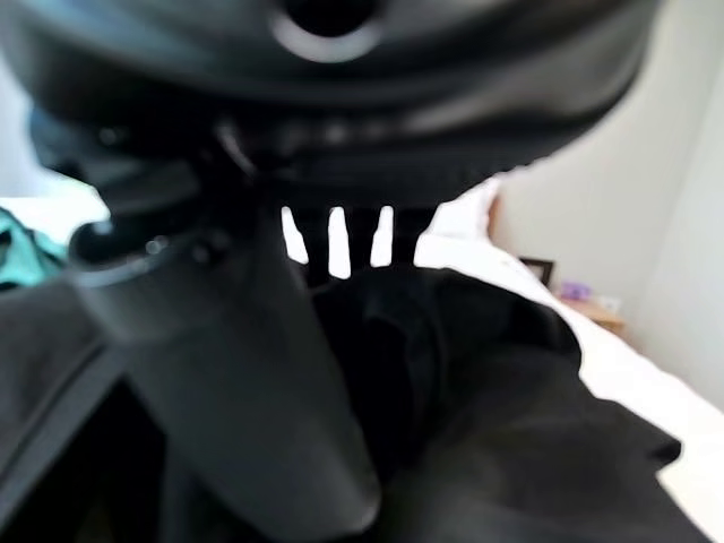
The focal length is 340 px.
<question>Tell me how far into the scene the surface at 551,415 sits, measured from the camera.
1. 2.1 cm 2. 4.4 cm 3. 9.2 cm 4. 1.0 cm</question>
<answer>3</answer>
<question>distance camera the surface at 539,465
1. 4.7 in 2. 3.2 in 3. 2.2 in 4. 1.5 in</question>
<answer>2</answer>
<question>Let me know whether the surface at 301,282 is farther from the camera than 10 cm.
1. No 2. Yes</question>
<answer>1</answer>
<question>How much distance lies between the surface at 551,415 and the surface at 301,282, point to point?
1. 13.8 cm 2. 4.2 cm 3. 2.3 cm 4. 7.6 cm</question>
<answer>4</answer>
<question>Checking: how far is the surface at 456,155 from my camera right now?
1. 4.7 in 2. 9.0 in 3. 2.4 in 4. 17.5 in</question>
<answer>3</answer>
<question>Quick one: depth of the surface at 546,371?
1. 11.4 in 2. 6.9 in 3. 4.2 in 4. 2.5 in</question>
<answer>3</answer>
